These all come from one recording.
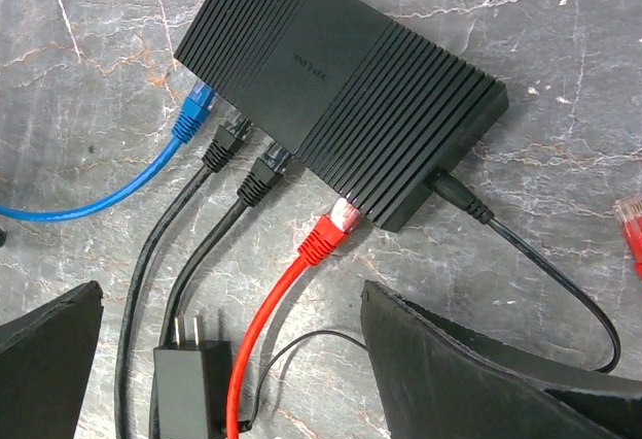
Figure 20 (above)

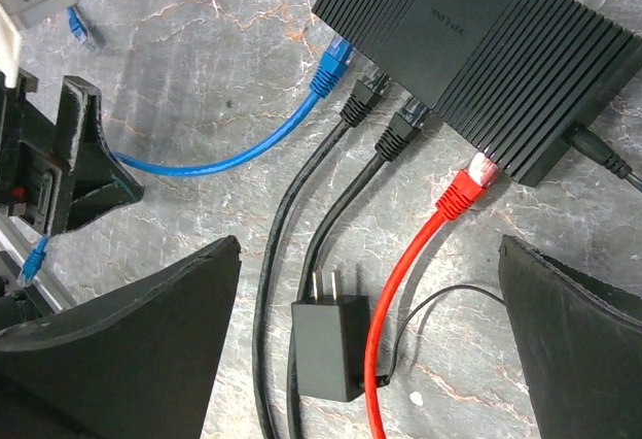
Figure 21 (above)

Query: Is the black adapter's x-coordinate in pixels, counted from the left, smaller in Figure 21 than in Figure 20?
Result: no
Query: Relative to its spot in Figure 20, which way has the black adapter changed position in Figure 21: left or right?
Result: right
